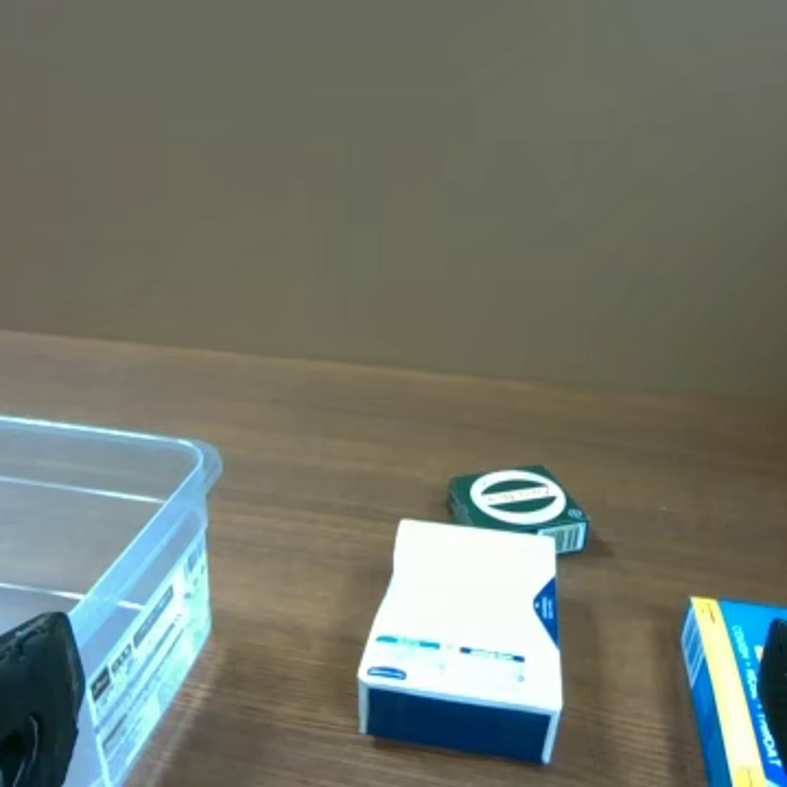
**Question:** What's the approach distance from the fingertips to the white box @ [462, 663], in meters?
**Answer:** Roughly 0.148 m.

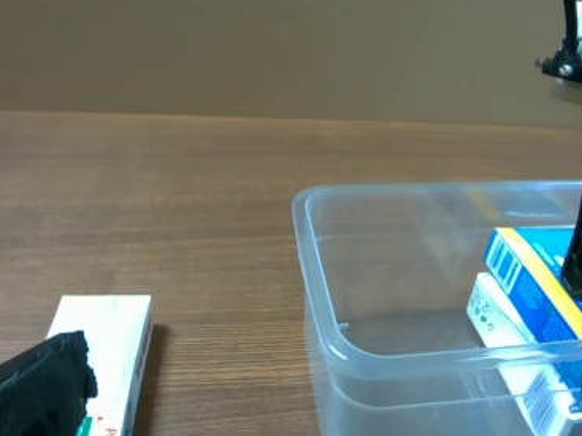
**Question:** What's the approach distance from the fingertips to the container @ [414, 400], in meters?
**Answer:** Roughly 0.078 m.

